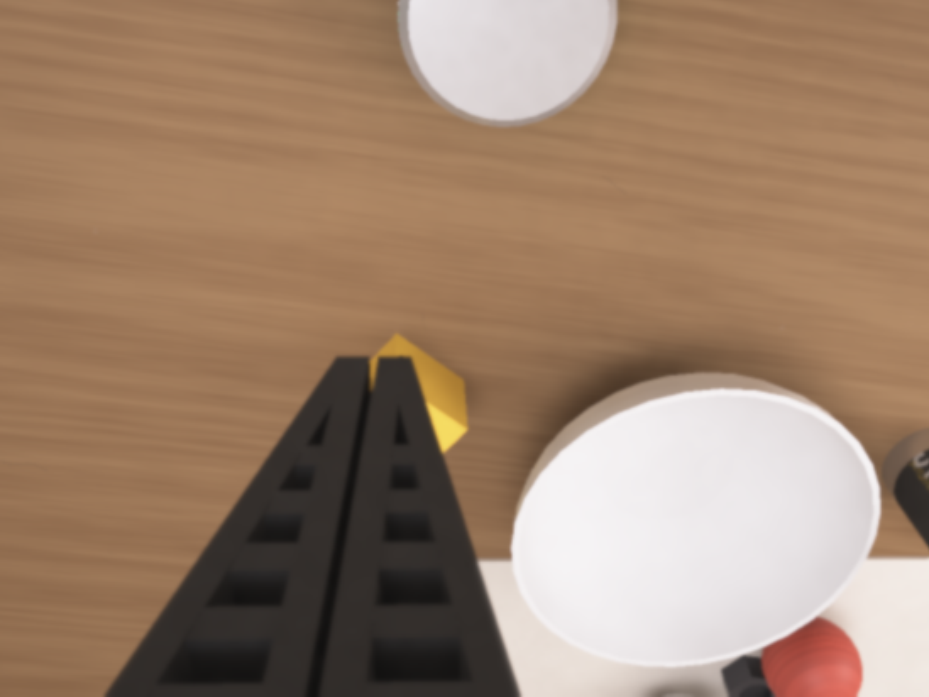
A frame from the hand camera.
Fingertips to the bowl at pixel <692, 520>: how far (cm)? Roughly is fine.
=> About 43 cm.
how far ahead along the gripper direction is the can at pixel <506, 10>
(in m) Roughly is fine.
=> About 0.26 m.
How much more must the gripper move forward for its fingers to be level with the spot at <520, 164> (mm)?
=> About 292 mm.
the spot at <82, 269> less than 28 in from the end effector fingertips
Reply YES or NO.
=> YES.
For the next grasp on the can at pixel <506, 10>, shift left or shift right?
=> Right.
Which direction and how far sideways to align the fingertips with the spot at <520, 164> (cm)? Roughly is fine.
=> Right 4 cm.
